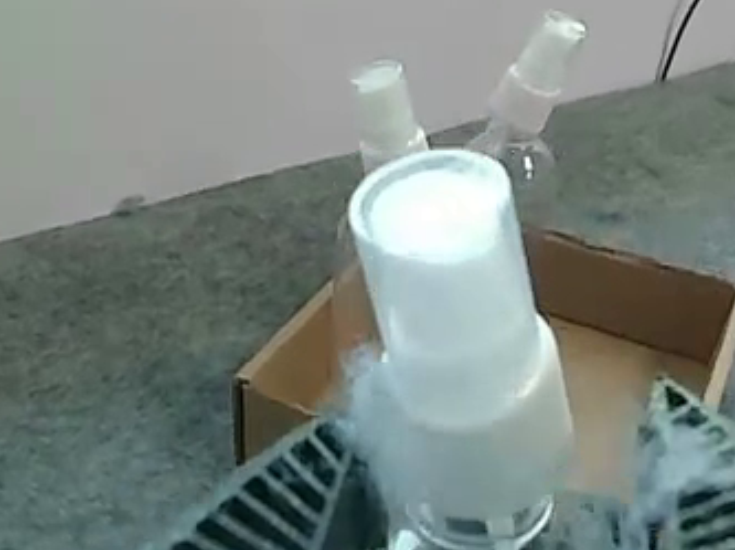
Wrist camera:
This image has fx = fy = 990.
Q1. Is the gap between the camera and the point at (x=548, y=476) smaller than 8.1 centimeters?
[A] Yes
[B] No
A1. [B] No

